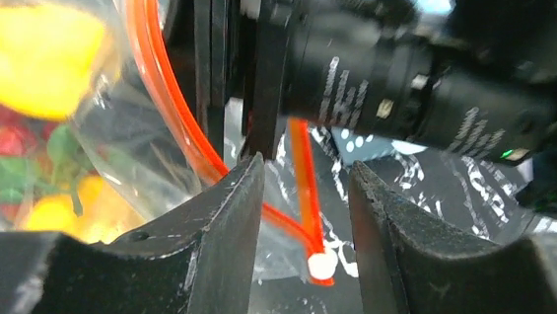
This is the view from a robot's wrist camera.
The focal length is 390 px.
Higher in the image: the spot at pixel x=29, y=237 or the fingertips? the fingertips
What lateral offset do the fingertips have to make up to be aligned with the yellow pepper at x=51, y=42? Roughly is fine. 156 mm to the left
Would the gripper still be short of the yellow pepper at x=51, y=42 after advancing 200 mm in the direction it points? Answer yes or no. no
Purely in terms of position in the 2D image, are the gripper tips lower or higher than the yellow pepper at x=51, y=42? lower
